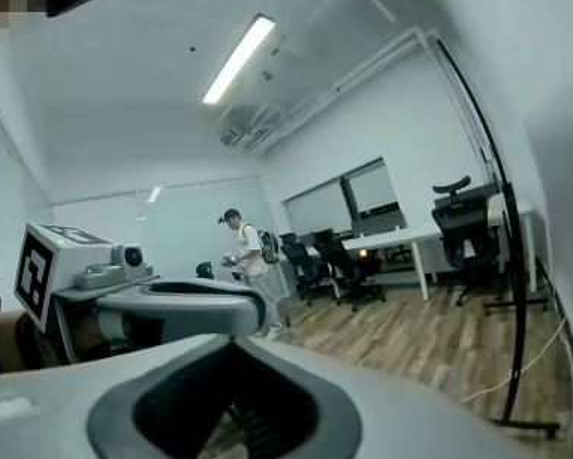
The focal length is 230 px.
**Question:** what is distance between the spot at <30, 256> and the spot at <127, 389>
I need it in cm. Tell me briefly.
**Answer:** The distance of the spot at <30, 256> from the spot at <127, 389> is about 15.5 cm.

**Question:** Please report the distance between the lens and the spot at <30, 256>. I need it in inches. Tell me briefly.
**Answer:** The camera is separated from the spot at <30, 256> by 4.1 in.

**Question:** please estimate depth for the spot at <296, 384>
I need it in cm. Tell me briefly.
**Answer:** The distance from the camera to the spot at <296, 384> is 7.3 cm.

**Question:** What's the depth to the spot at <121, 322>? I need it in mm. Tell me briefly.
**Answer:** Looking through the camera, the spot at <121, 322> is about 121 mm away.

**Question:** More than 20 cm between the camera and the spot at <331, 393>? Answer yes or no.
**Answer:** no

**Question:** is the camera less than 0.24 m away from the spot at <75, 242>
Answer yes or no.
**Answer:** yes

